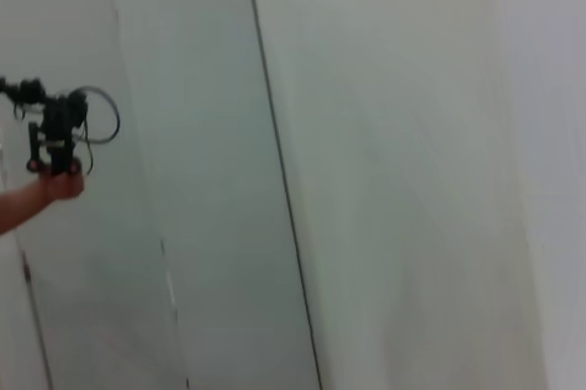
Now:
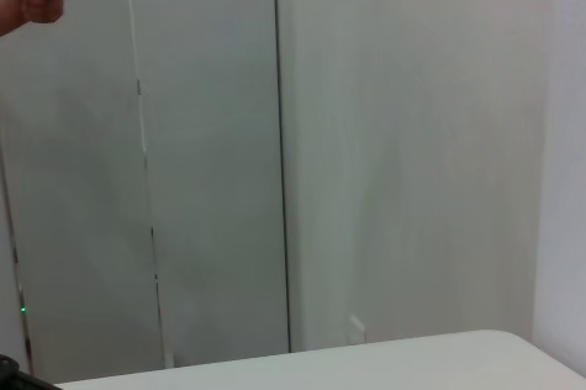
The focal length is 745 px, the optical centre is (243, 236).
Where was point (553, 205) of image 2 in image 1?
[550, 329]
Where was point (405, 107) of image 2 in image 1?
[410, 242]
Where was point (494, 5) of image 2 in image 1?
[473, 148]
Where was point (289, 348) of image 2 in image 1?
out of view
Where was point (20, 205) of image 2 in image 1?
[59, 370]
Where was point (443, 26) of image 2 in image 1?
[432, 168]
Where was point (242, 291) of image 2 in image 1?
out of view
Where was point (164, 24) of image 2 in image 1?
[180, 187]
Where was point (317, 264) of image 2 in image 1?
out of view
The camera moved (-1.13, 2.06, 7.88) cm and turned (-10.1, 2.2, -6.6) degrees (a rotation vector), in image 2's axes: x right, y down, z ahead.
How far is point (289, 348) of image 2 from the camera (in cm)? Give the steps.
Same point in image 1: out of view, so can't triangulate
Depth ≈ 193.2 cm
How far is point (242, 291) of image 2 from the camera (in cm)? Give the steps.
Same point in image 1: out of view, so can't triangulate
Depth ≈ 189.0 cm
